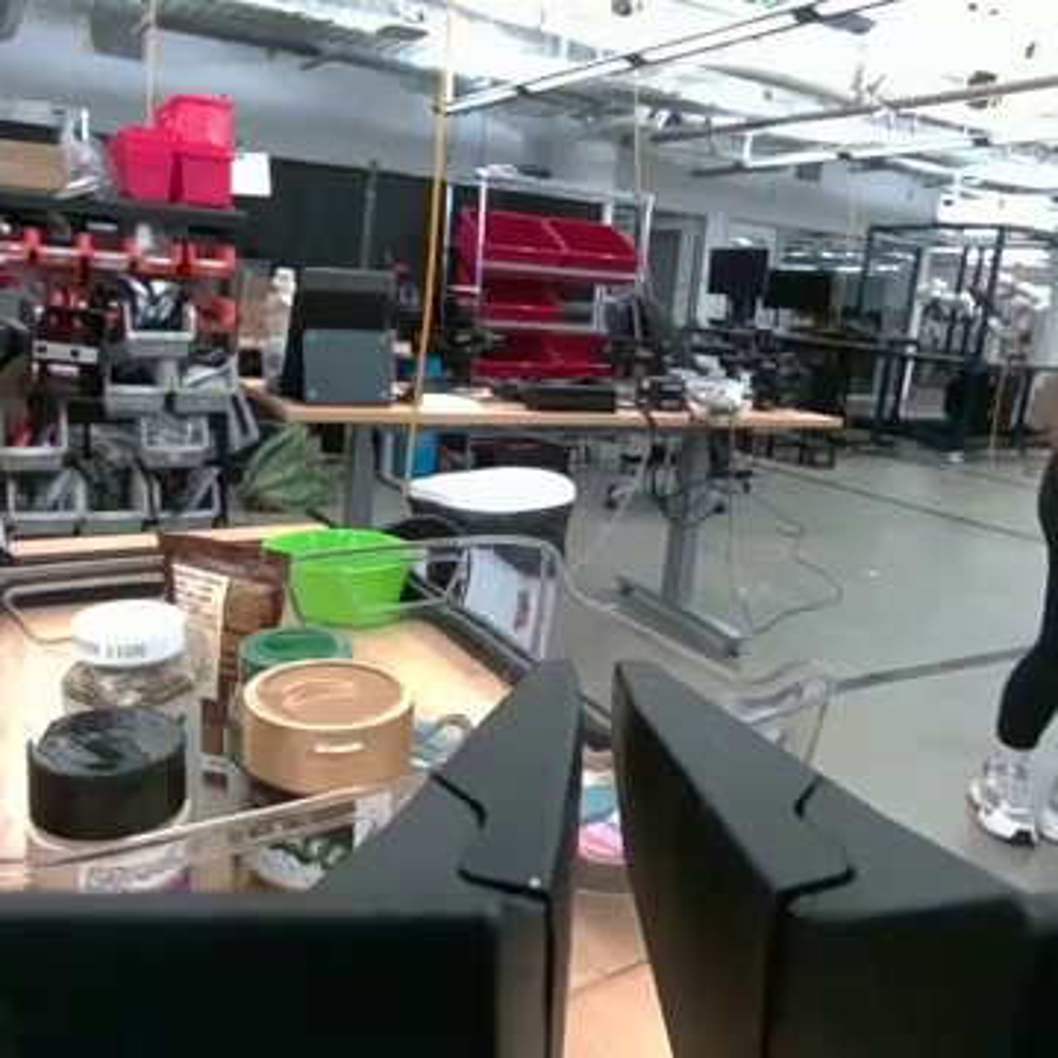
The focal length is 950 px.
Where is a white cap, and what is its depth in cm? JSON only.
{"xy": [130, 633], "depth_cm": 38.1}
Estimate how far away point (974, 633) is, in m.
3.349
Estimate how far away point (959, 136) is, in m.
5.261
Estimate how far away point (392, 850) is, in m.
0.063
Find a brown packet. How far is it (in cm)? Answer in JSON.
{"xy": [221, 577], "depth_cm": 44.9}
